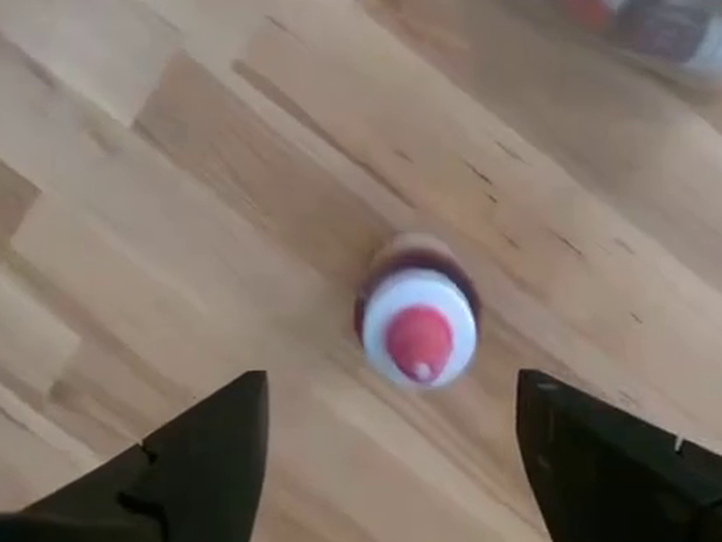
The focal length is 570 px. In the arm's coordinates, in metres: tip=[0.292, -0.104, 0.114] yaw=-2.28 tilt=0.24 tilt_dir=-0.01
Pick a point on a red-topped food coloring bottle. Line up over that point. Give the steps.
Red-topped food coloring bottle: pixel (415, 329)
Where the gripper would land: (399, 368)
Gap right in the image ≈ 0.003 m
Gap up in the image ≈ 0.008 m
Image right, in the arm's axes = (cos(yaw), sin(yaw)) = (cos(-2.28), sin(-2.28)) = (-0.651, -0.759)
Image up, in the arm's axes = (-sin(yaw), cos(yaw)) = (0.759, -0.651)
Move = gap right · image right + gap up · image up = 0.003 · (-0.651, -0.759) + 0.008 · (0.759, -0.651) = (0.004, -0.007) m
New position = tip + move = (0.292, -0.104) + (0.004, -0.007) = (0.296, -0.111) m
Distance to move = √(0.004² + (-0.007)²) = 0.008 m
Lined up before the move (within 0.02 m)? 0.008 < 0.02, so yes
